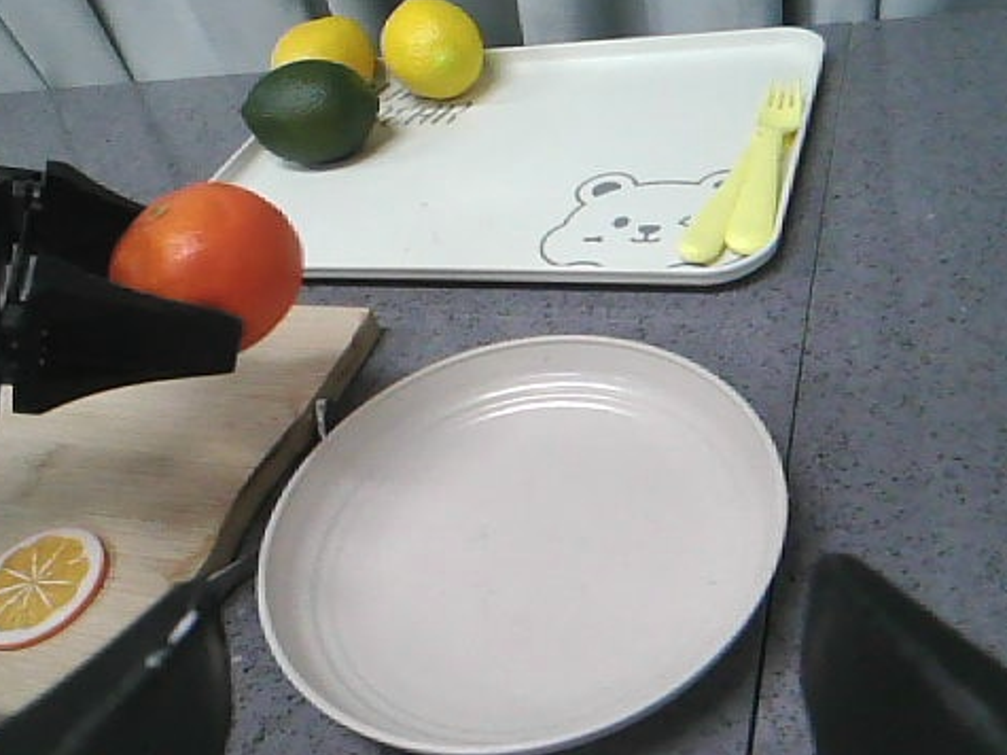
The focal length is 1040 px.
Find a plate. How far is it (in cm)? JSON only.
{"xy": [535, 537], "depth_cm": 40.2}
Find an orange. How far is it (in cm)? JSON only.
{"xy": [208, 244], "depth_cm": 37.2}
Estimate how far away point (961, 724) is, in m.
0.079
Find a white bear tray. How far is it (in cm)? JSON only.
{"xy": [571, 170], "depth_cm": 61.3}
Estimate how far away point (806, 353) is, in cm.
45.3
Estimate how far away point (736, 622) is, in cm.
32.5
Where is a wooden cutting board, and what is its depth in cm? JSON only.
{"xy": [166, 467], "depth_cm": 46.6}
